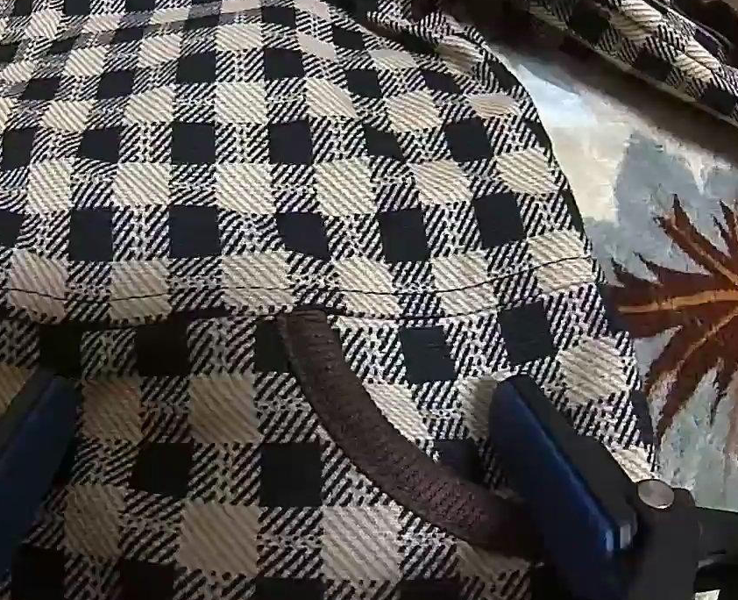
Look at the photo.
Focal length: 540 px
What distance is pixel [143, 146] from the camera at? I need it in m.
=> about 0.130 m
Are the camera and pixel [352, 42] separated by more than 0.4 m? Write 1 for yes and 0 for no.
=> 0
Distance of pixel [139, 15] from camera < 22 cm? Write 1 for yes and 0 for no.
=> 1
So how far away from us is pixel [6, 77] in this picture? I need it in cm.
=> about 13.7 cm
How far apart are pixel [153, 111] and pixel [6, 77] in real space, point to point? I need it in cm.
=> about 6.1 cm
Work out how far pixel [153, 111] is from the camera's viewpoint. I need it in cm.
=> about 13.6 cm
